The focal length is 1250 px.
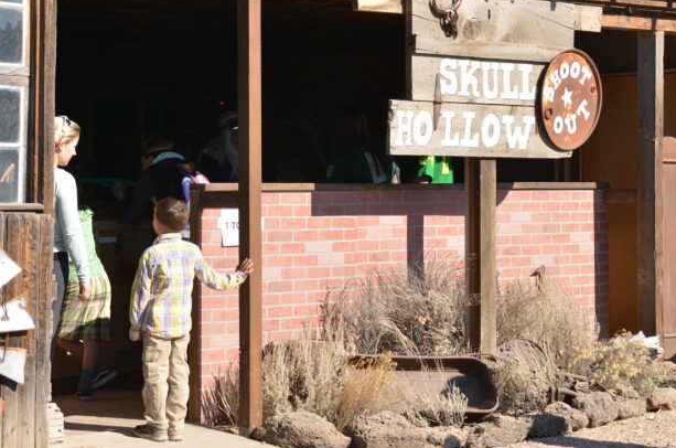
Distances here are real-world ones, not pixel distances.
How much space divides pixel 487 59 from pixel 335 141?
524cm

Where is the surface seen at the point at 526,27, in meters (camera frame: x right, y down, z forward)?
(1.36, -1.42, 9.04)

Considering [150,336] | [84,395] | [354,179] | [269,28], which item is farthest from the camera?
[269,28]

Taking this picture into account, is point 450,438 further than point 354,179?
No

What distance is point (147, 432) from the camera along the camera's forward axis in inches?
286

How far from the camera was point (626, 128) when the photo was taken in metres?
11.1

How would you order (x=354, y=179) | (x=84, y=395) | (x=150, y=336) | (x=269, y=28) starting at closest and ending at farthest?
(x=150, y=336), (x=84, y=395), (x=354, y=179), (x=269, y=28)

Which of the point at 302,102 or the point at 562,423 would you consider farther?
the point at 302,102

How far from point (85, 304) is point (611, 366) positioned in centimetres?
385

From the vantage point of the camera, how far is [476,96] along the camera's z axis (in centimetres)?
870

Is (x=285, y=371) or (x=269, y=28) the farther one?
(x=269, y=28)

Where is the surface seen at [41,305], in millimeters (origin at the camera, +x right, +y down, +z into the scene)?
(-1552, 425, 6527)

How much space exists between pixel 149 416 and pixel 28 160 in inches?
65.6

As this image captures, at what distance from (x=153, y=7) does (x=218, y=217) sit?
310cm

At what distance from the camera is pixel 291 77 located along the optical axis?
13983 mm

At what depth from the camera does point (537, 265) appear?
32.5 feet

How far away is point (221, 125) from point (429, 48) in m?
2.96

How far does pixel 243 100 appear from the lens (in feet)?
24.9

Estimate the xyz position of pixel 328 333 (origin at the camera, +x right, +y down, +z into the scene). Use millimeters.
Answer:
(-68, 734, 8430)

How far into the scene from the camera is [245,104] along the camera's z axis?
24.8ft

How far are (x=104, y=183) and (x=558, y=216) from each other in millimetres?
4914

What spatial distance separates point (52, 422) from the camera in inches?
264

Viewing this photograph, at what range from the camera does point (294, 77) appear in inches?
551
